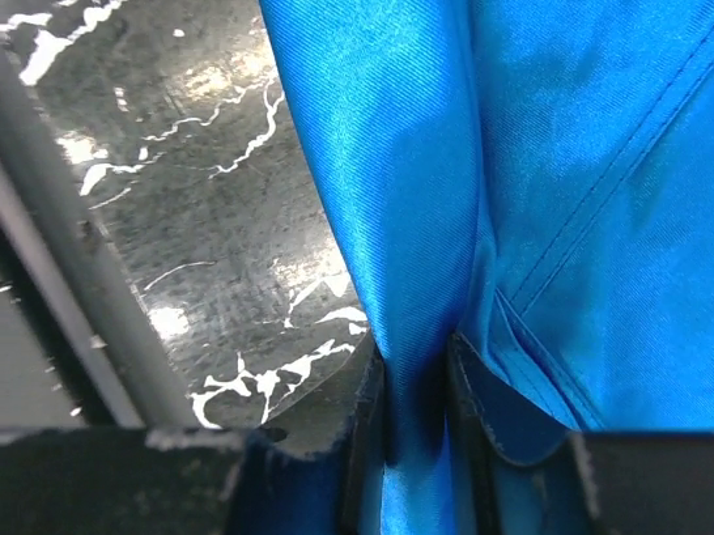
Relative to the gripper, how far over to the left or right is the blue cloth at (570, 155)? -> Right 4.0cm.
Guess how far the blue cloth is from the lens. -> About 13.2cm.
